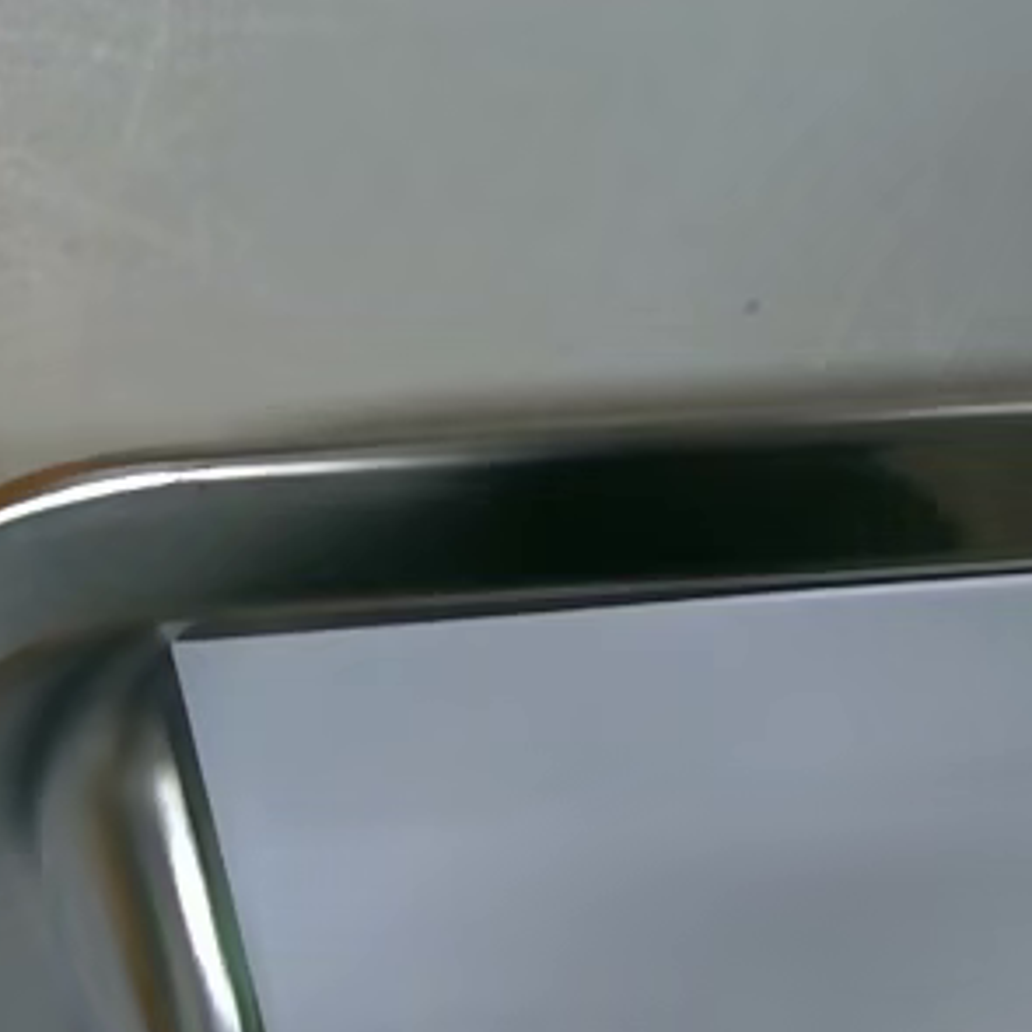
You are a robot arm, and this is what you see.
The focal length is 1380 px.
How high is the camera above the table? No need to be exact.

Around 12 cm.

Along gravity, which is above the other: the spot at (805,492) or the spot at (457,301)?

The spot at (805,492).

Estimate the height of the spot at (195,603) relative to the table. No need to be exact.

Around 3 cm.

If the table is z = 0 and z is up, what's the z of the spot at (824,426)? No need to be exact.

Around 3 cm.

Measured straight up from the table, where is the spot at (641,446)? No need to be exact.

Around 3 cm.

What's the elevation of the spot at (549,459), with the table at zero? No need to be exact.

Around 3 cm.

